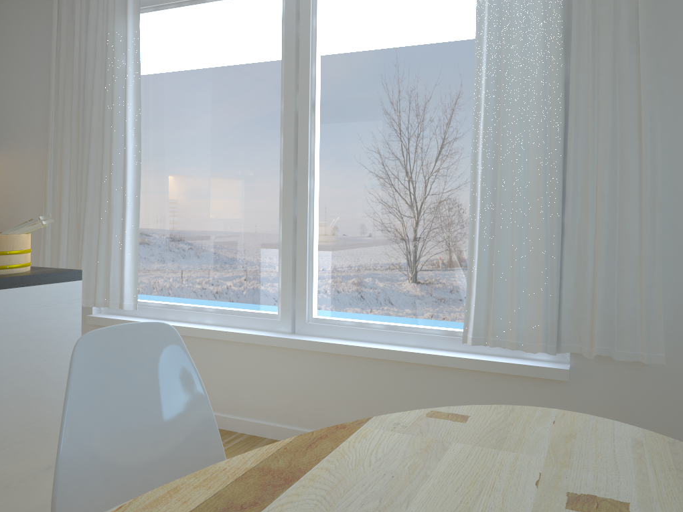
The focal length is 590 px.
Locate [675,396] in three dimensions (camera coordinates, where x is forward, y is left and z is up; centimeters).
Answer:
(238, -132, -55)

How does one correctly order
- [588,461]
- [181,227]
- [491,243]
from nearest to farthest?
1. [588,461]
2. [491,243]
3. [181,227]

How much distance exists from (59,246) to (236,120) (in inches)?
53.5

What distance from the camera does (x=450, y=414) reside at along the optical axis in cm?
136

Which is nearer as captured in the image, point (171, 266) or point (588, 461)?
point (588, 461)

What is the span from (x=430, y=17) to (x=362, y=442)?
7.32 ft

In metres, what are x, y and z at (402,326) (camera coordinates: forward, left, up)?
(2.92, -0.30, -0.34)

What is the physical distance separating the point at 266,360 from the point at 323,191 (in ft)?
3.07

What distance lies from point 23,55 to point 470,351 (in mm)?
3361

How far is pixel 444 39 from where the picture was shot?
2.76 meters

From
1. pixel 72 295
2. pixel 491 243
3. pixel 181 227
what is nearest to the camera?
pixel 72 295

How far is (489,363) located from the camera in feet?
8.63

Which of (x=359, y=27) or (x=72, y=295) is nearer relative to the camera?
(x=72, y=295)

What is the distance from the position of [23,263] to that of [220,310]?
133 cm

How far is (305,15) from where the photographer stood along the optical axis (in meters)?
3.02

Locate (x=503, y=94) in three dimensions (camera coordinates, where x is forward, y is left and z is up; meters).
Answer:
(2.49, -0.69, 0.69)

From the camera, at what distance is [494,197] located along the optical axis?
2579mm

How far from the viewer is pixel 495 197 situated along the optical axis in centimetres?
258

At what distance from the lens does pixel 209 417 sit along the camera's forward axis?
1539 millimetres

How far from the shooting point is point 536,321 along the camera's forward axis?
2451 millimetres

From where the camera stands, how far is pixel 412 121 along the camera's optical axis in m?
2.85

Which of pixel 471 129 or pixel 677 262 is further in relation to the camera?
pixel 471 129

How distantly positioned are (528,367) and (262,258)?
1.48 metres
